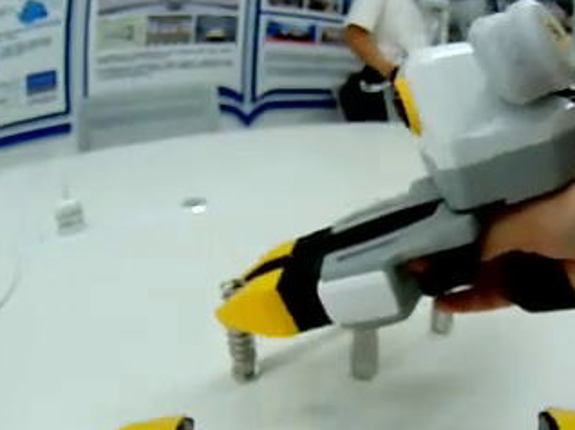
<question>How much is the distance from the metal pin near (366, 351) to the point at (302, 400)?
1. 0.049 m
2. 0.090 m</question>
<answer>1. 0.049 m</answer>
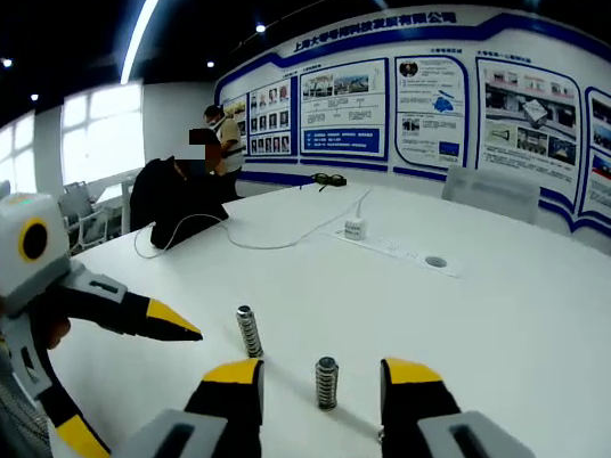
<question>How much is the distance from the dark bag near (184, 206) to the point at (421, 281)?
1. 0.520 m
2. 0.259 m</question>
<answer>1. 0.520 m</answer>
